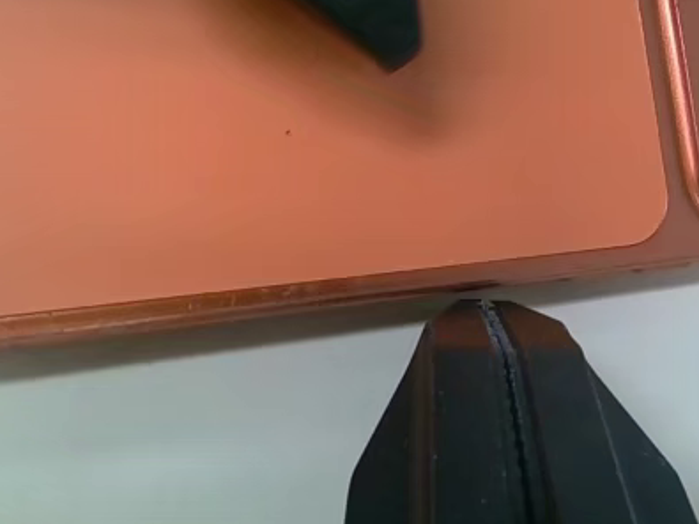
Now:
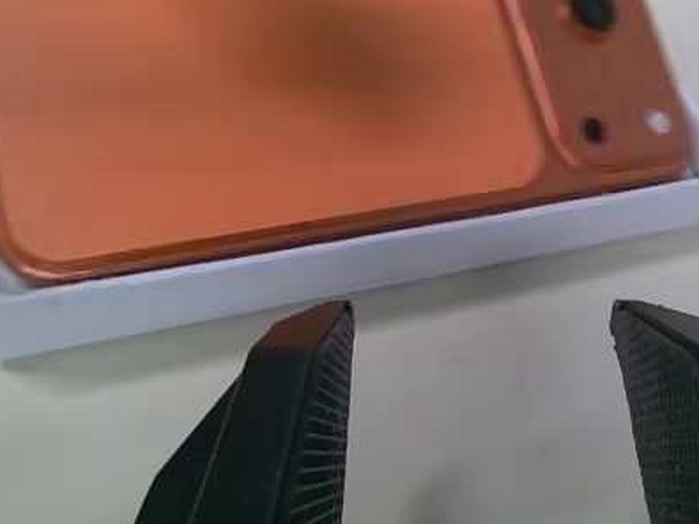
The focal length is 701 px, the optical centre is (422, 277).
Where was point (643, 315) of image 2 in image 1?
on the gripper
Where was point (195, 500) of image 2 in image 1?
on the gripper
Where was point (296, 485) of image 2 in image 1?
on the gripper
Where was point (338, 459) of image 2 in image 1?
on the gripper
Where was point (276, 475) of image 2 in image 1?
on the gripper
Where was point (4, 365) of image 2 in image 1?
out of view
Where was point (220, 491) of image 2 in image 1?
on the gripper
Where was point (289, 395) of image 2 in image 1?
on the gripper
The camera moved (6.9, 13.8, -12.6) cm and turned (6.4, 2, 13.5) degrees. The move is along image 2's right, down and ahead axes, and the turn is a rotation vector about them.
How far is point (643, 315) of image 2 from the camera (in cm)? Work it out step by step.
In image 1: it moves with the camera, so can't triangulate
Estimated depth ≈ 9.4 cm
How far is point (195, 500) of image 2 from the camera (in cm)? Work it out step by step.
In image 1: it moves with the camera, so can't triangulate
Estimated depth ≈ 6.2 cm
